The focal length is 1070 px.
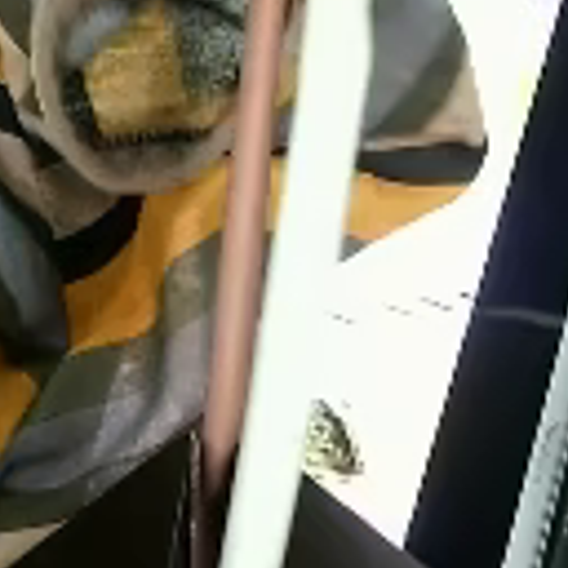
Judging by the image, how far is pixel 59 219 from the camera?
29.8 cm

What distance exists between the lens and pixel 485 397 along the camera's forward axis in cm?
37.0

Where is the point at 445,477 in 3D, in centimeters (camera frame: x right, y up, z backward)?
(5.4, -6.4, -35.9)

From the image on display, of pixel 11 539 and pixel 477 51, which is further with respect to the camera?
pixel 477 51

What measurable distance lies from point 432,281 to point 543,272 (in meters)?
0.044

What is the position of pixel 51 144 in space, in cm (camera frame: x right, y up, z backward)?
(-6.4, 3.9, -29.0)

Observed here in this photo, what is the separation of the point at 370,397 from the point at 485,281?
6.2 cm

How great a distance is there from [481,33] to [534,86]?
1.10 inches

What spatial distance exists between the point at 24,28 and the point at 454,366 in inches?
7.20

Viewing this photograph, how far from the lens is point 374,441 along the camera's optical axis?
0.352 meters

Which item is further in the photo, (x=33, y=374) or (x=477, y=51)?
(x=477, y=51)

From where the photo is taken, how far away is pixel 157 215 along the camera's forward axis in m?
0.289

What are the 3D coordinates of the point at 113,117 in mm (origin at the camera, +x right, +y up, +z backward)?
(-46, 45, -285)

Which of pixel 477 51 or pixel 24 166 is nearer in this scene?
pixel 24 166

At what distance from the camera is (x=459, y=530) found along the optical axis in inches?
13.98

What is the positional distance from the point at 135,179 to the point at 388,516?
0.460ft

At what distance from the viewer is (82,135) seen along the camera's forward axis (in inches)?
11.18

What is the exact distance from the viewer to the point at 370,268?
0.369 metres

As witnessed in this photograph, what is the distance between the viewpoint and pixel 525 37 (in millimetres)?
409

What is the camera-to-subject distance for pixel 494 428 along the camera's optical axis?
369mm

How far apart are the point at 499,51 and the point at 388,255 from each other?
3.71 inches
